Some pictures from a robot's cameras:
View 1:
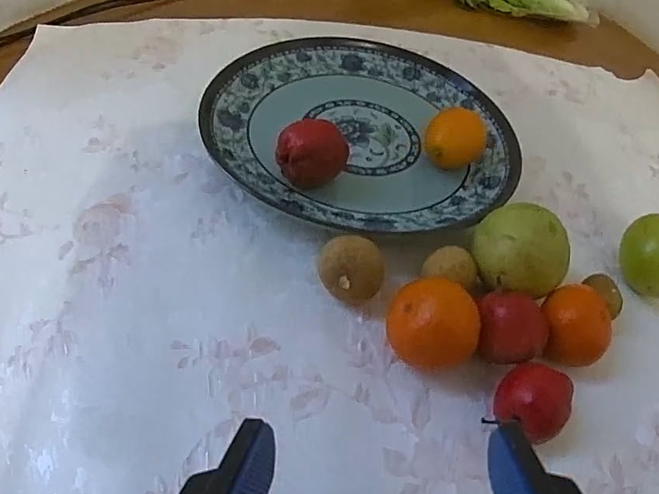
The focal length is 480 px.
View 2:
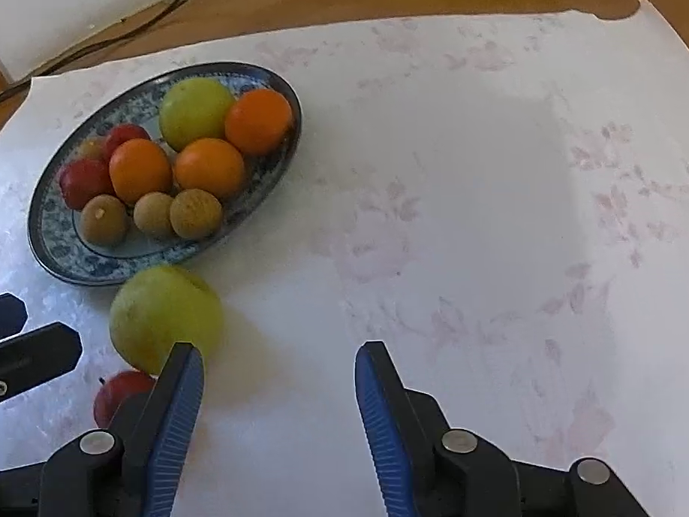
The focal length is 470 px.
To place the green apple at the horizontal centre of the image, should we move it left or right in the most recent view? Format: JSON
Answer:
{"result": "right"}
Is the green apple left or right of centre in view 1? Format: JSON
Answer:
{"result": "right"}
